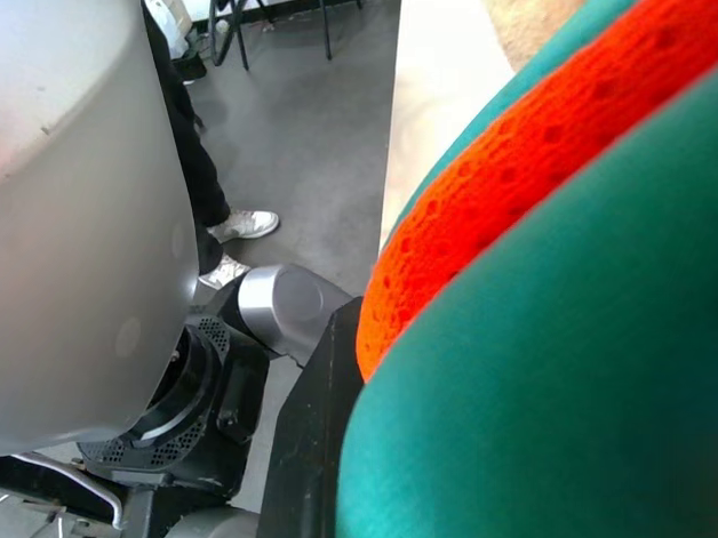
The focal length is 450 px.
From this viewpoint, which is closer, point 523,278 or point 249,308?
point 523,278

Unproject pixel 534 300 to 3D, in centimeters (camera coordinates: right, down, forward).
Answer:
(2.2, 0.4, 5.6)

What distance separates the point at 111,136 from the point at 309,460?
3.34 inches

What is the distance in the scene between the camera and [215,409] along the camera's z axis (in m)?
0.232

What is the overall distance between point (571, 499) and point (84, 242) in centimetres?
10.4

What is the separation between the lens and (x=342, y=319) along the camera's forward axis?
0.084 meters

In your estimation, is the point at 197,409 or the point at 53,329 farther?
the point at 197,409

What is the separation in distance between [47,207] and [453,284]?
0.080 metres

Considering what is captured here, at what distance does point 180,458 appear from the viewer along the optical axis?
8.37 inches

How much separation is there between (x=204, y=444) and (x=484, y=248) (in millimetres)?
205

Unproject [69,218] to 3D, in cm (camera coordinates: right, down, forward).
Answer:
(-6.1, -1.1, 9.4)

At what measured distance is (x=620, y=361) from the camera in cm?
5.5

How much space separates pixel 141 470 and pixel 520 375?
21.8cm

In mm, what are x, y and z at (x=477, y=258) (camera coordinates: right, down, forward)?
(17, -1, 63)

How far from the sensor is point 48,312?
0.316 feet

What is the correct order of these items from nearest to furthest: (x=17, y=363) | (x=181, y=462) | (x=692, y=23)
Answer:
(x=692, y=23)
(x=17, y=363)
(x=181, y=462)

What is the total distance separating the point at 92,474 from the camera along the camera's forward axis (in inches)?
8.74

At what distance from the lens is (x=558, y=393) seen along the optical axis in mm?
56

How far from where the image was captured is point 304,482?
63 mm

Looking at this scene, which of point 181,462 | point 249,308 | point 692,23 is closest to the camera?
point 692,23

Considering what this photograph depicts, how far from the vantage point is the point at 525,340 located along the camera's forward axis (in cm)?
5.6

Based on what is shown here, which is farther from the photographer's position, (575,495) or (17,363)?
(17,363)

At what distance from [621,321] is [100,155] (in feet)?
0.343
